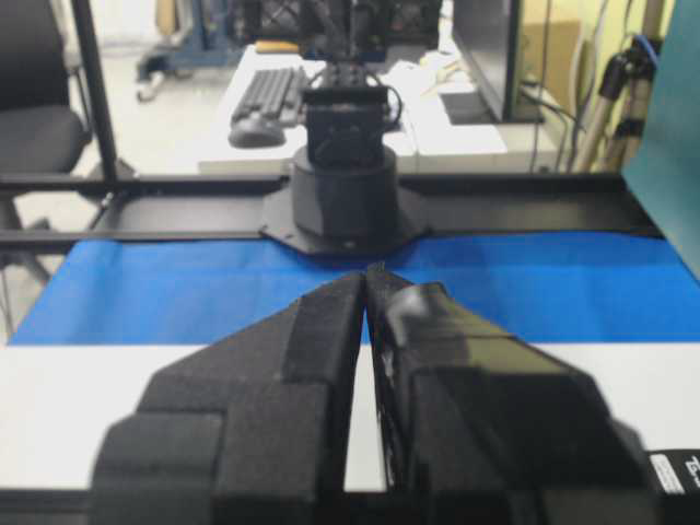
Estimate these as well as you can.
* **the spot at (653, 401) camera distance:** 18 inches.
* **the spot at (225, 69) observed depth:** 163 inches.
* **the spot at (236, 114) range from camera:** 47 inches.
